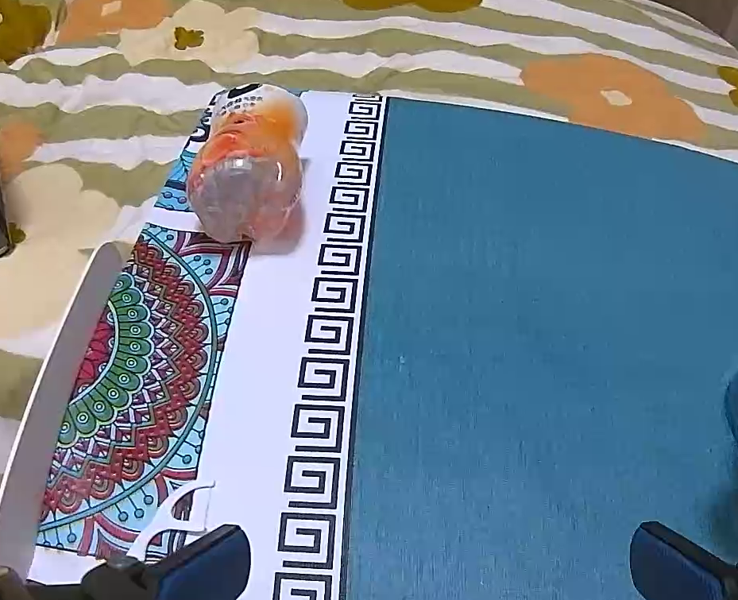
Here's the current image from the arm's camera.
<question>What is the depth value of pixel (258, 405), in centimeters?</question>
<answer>25.1 centimetres</answer>
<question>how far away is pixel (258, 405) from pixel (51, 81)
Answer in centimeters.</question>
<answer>82.5 centimetres</answer>
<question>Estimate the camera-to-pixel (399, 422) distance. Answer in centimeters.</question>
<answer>24.9 centimetres</answer>
